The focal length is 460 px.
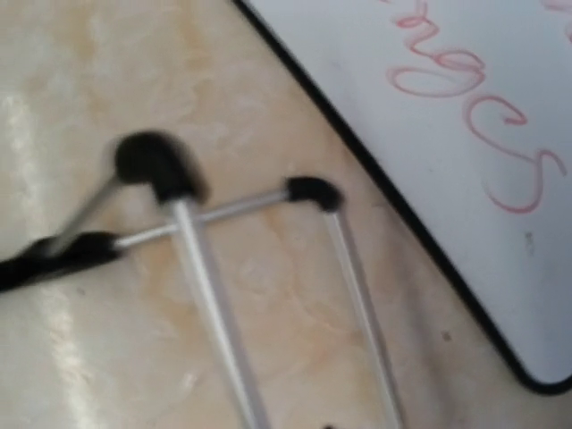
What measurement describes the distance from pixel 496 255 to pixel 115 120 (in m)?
0.186

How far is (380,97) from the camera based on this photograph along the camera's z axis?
0.668 feet

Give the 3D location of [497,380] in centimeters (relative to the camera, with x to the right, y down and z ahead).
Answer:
(10.2, 7.8, 19.5)

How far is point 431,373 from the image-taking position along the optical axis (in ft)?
0.637

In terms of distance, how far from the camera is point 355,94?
0.203 m

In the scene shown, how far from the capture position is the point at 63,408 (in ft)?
0.603

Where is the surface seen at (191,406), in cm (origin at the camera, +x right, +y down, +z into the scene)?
(-3.9, 8.3, 18.7)

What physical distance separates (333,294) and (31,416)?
149 millimetres

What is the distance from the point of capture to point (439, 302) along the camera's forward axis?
0.647ft

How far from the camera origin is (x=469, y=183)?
203 millimetres

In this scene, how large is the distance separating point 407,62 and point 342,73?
0.033 metres

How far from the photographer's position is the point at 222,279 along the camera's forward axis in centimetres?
19.3

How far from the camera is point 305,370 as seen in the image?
0.191 m

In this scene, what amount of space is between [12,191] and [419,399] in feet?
0.684

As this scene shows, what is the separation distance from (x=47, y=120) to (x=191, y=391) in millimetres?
139

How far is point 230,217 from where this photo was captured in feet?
0.641

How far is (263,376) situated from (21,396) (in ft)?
0.366

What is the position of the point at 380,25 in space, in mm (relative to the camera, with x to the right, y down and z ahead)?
(47, -91, 207)
